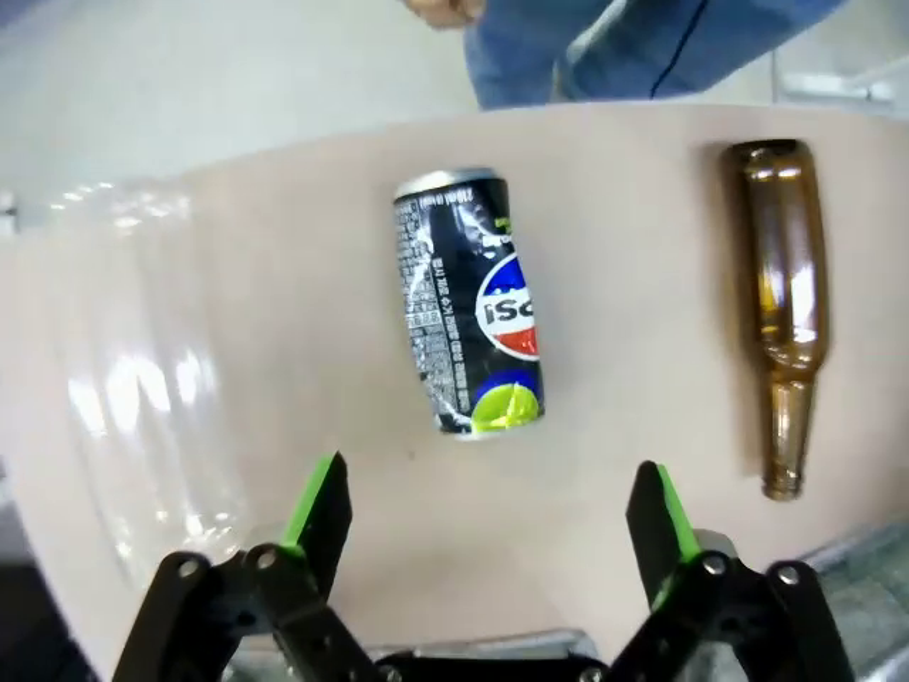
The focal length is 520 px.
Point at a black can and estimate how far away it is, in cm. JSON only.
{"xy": [469, 306], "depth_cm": 21.6}
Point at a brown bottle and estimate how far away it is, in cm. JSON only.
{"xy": [774, 169], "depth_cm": 20.3}
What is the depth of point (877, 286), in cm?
25.6
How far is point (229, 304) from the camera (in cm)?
26.1
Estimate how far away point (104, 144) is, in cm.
101.7
